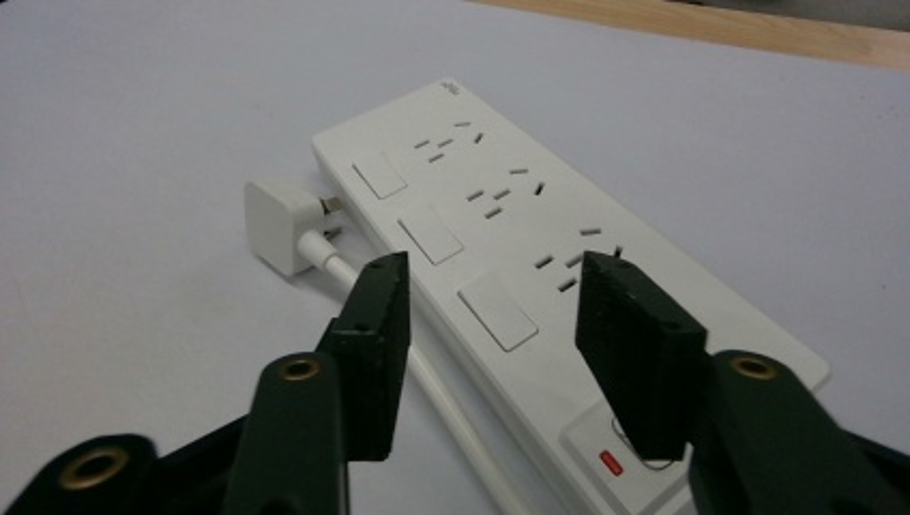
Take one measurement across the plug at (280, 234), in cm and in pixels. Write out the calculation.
Real size ≈ 3.7 cm
Opposite edges: (271, 264), (296, 184)
Size in the image = √((296 − 271)² + (264 − 184)²) = 84 px
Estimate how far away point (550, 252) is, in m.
0.172
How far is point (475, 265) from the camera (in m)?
0.172
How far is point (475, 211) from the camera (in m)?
0.188
